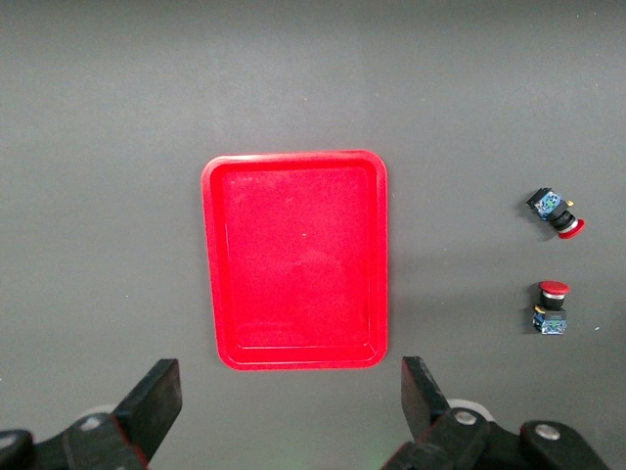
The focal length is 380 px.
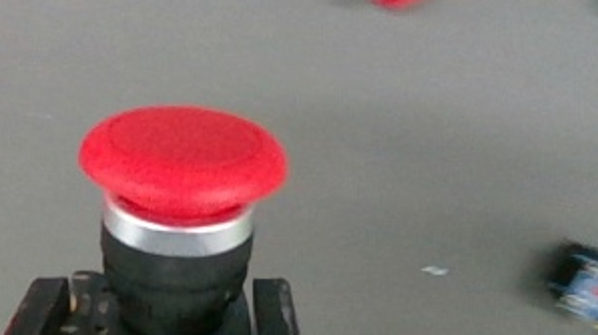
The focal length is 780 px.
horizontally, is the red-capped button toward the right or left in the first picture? right
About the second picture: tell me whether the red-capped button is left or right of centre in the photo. left
